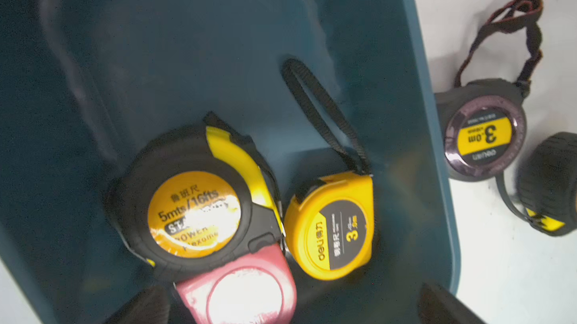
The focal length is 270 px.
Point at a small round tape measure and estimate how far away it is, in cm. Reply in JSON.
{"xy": [191, 206], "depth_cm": 14.2}
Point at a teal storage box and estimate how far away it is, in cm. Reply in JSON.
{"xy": [86, 14], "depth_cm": 14.0}
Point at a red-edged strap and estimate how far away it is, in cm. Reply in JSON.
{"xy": [528, 4], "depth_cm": 19.0}
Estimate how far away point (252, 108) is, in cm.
16.7
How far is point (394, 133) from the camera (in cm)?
14.8
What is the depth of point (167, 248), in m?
0.143
